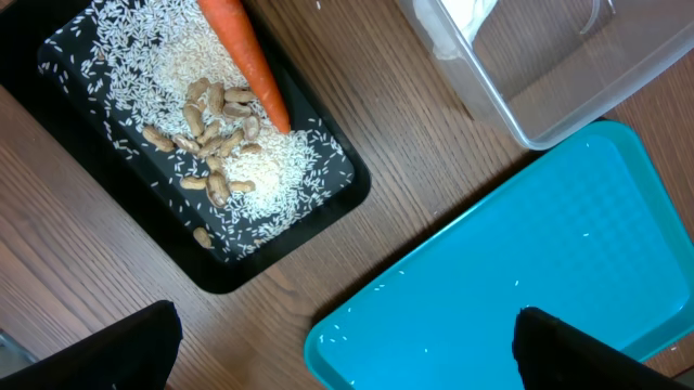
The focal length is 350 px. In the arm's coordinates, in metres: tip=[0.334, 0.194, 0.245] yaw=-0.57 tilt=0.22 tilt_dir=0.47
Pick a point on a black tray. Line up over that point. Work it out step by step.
Black tray: at (33, 17)
Going straight down, the gripper lands at: (317, 162)
Error right in the image ≈ -0.220 m
Error up in the image ≈ 0.118 m
Image right, in the arm's axes = (cos(yaw), sin(yaw)) = (cos(-0.57), sin(-0.57)) = (0.842, -0.540)
Image up, in the arm's axes = (-sin(yaw), cos(yaw)) = (0.540, 0.842)
Move = error right × image right + error up × image up = -0.220 × (0.842, -0.540) + 0.118 × (0.540, 0.842) = (-0.122, 0.218) m
New position = tip + move = (0.334, 0.194) + (-0.122, 0.218) = (0.212, 0.412) m
Length of the move = √((-0.122)² + 0.218²) = 0.250 m
Lined up before moving (within 0.02 m)? 0.250 ≥ 0.02, so no
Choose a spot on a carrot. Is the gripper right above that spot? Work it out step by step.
Carrot: at (246, 47)
Going straight down, the gripper lands at: (317, 162)
Error right in the image ≈ -0.056 m
Error up in the image ≈ 0.098 m
Image right, in the arm's axes = (cos(yaw), sin(yaw)) = (cos(-0.57), sin(-0.57)) = (0.842, -0.540)
Image up, in the arm's axes = (-sin(yaw), cos(yaw)) = (0.540, 0.842)
Move = error right × image right + error up × image up = -0.056 × (0.842, -0.540) + 0.098 × (0.540, 0.842) = (0.006, 0.113) m
New position = tip + move = (0.334, 0.194) + (0.006, 0.113) = (0.340, 0.307) m
Length of the move = √(0.006² + 0.113²) = 0.113 m
Lined up (within 0.02 m)? 0.113 ≥ 0.02, so no
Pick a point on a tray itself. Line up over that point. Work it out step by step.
Tray itself: at (569, 245)
Going straight down, the gripper lands at: (317, 162)
Error right in the image ≈ 0.277 m
Error up in the image ≈ -0.095 m
Image right, in the arm's axes = (cos(yaw), sin(yaw)) = (cos(-0.57), sin(-0.57)) = (0.842, -0.540)
Image up, in the arm's axes = (-sin(yaw), cos(yaw)) = (0.540, 0.842)
Move = error right × image right + error up × image up = 0.277 × (0.842, -0.540) + (-0.095) × (0.540, 0.842) = (0.182, -0.230) m
New position = tip + move = (0.334, 0.194) + (0.182, -0.230) = (0.516, -0.036) m
Length of the move = √(0.182² + (-0.230)²) = 0.293 m
Lined up before moving (within 0.02 m)? 0.293 ≥ 0.02, so no
